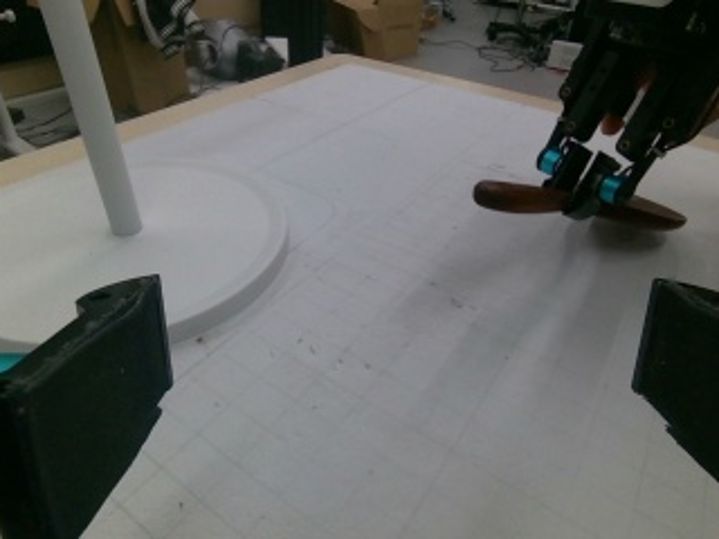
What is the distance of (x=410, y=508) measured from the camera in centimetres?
19.3

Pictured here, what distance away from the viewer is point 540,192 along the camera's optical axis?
0.871 feet

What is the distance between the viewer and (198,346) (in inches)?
9.99

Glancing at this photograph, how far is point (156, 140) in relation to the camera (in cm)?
45.2

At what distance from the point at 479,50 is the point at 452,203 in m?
3.107

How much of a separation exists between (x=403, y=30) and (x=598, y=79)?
2681 millimetres

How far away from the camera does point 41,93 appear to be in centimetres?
210.5

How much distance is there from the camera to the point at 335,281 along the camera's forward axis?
0.302 m

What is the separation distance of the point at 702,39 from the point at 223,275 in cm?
28.2

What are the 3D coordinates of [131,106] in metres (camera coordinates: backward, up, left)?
(-1.994, 0.674, 0.942)

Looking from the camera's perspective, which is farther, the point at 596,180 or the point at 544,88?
the point at 544,88

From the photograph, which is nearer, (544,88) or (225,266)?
(225,266)

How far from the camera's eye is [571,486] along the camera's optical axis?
204 millimetres

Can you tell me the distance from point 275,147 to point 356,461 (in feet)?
1.062

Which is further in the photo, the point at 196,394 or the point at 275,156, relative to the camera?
the point at 275,156

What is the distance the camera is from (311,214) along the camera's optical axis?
14.34 inches

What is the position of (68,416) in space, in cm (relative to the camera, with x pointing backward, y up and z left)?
(-6.2, -1.9, 3.8)

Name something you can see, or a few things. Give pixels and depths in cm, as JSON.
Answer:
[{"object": "wooden spoon", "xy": [504, 196], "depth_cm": 24.2}]
